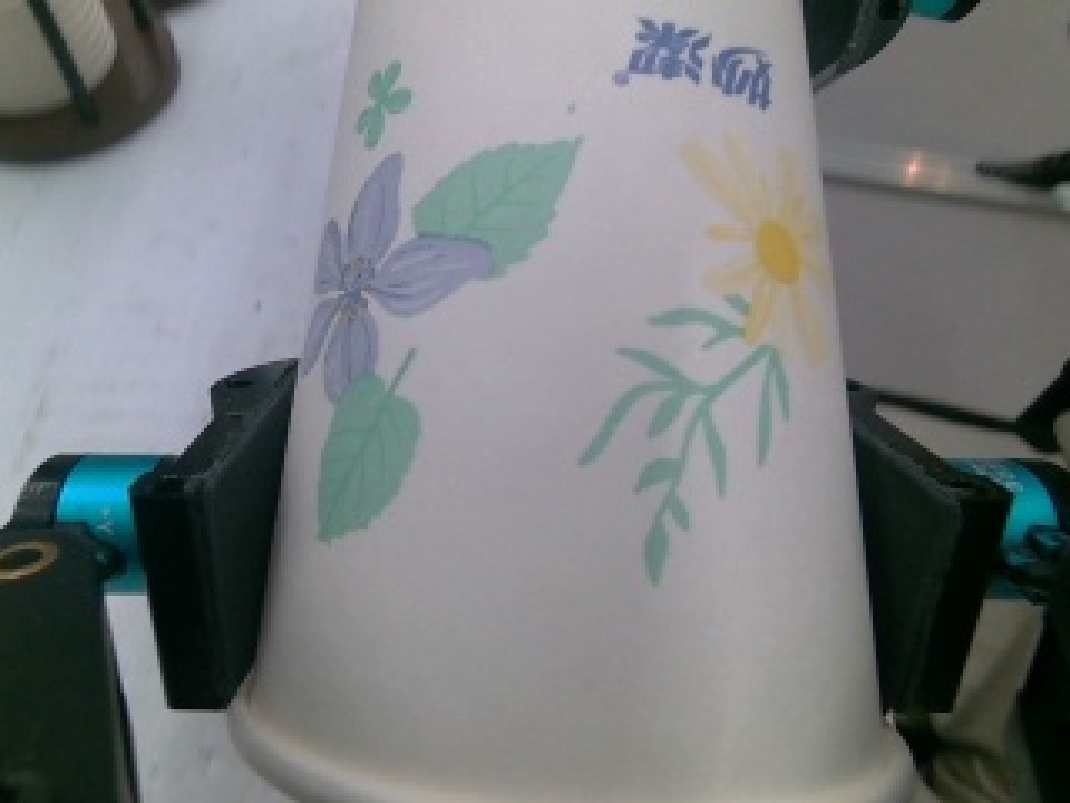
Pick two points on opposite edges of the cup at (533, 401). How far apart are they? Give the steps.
Actual size ≈ 5.9 cm
Edge pixels: (295, 401), (847, 401)
Size in pixels = 847 − 295 = 552 px
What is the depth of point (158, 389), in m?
0.247
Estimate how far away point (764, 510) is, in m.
0.066
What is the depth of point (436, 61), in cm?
7.5
